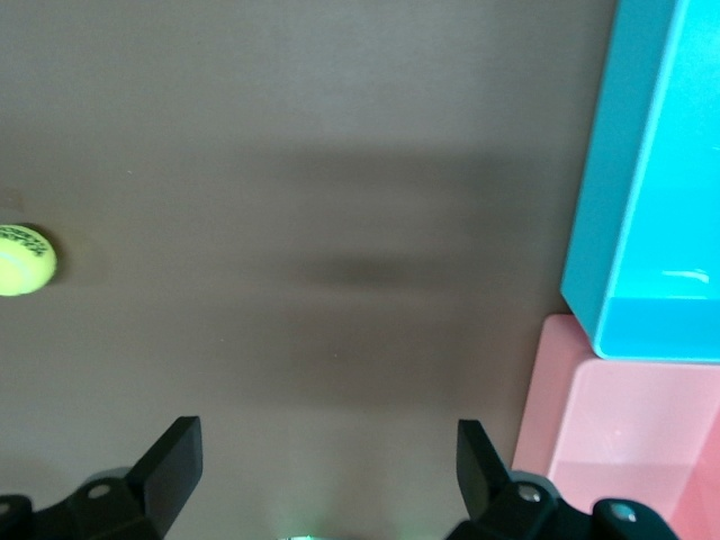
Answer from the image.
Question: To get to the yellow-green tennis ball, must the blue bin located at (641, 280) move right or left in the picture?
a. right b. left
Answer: b.

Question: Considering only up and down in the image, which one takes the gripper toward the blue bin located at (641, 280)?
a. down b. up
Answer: b.

